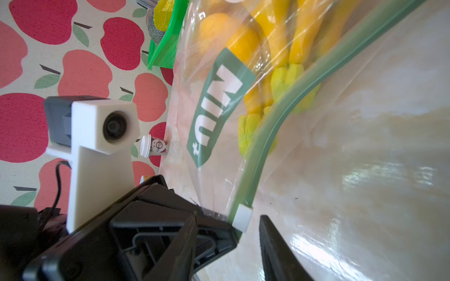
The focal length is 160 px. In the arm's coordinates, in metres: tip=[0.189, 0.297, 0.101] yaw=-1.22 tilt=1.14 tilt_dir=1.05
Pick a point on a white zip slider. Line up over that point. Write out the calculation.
White zip slider: at (242, 218)
Spot straight below the gripper: (225, 226)
Error right in the picture ≈ 0.010 m
Error up in the picture ≈ 0.006 m
Picture right, in the arm's axes = (cos(yaw), sin(yaw)) = (cos(-1.22), sin(-1.22)) = (0.344, -0.939)
Picture up, in the arm's axes = (-sin(yaw), cos(yaw)) = (0.939, 0.344)
Move = error right * picture right + error up * picture up = 0.010 * (0.344, -0.939) + 0.006 * (0.939, 0.344) = (0.009, -0.007) m
New position = tip + move = (0.189, 0.297) + (0.009, -0.007) = (0.198, 0.290) m
Length of the move = sqrt(0.009^2 + (-0.007)^2) = 0.011 m
Already lined up (within 0.02 m)? 0.011 < 0.02, so yes
